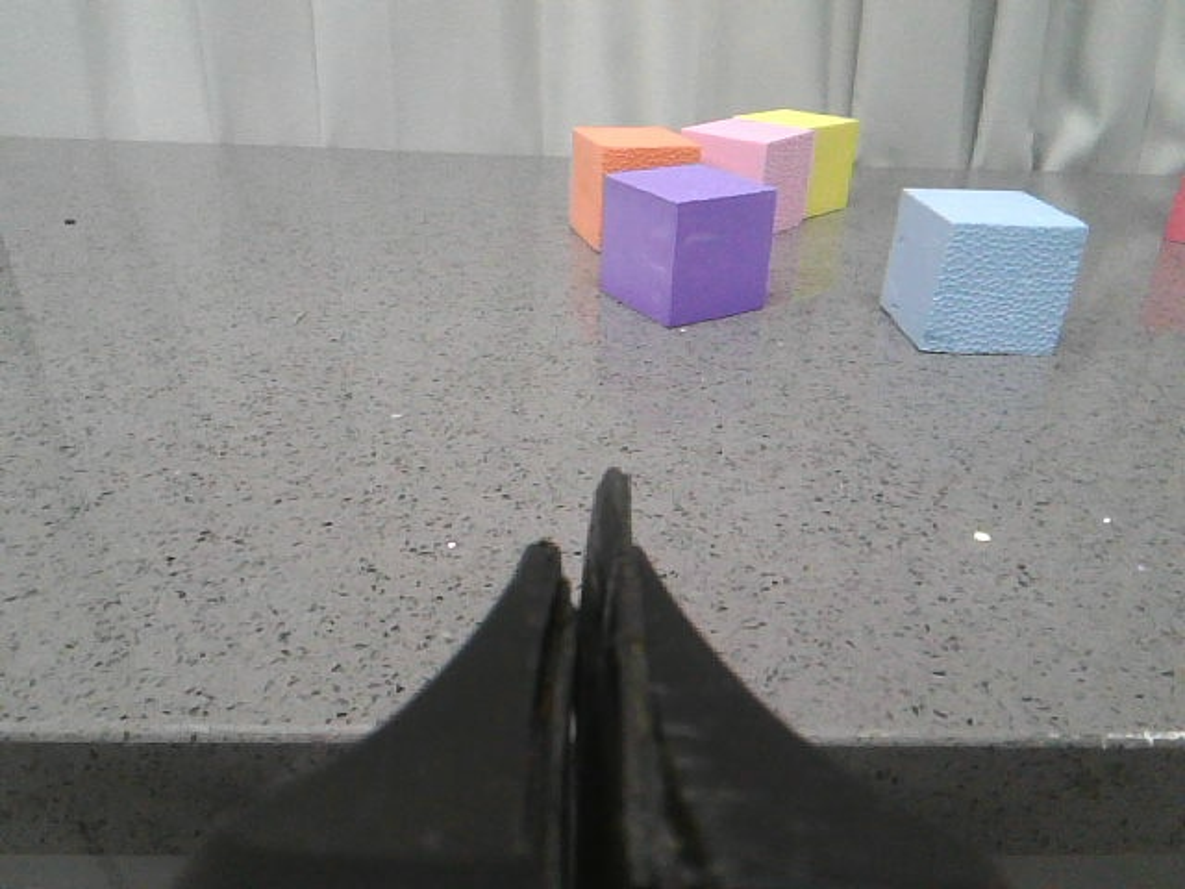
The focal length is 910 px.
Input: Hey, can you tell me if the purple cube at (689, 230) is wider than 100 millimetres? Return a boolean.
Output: false
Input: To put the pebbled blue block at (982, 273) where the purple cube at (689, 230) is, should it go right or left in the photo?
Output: left
